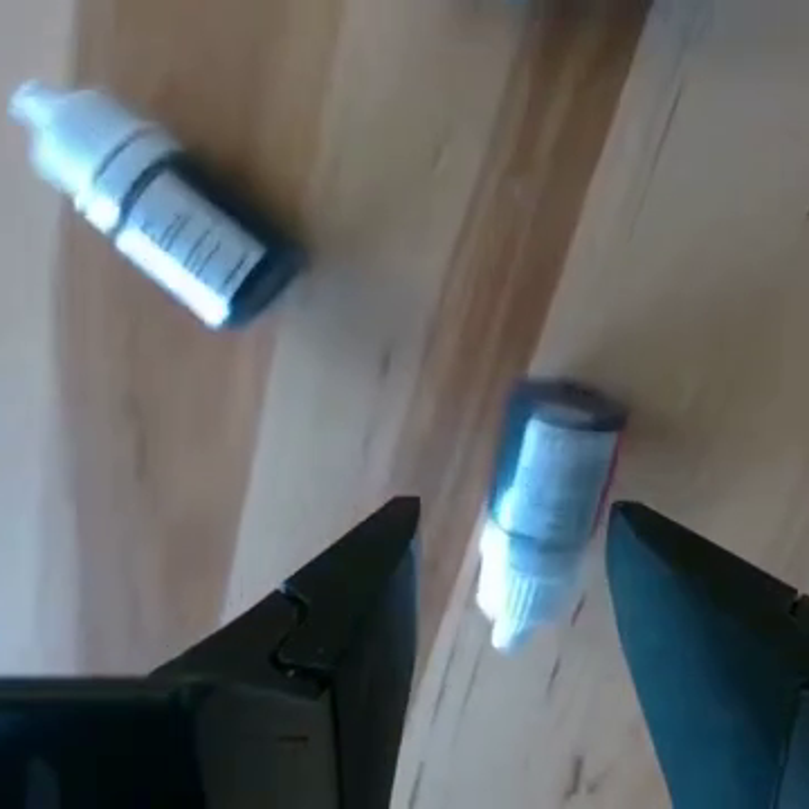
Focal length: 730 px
With the gripper at the image centre, which of its sides is more likely to bump the white cap @ x=529, y=583, right or left?
A. left B. right
Answer:
B
If I tell a helper to swap the dark food coloring bottle @ x=178, y=225 with the white cap @ x=529, y=583, in which direction would they carry the dark food coloring bottle @ x=178, y=225 across the image, left or right?
A. right B. left
Answer:
A
Were the photo printed and hung upside down on a wall, which of the white cap @ x=529, y=583 or the dark food coloring bottle @ x=178, y=225 would be seen nearer the floor?
A. the white cap B. the dark food coloring bottle
Answer:
B
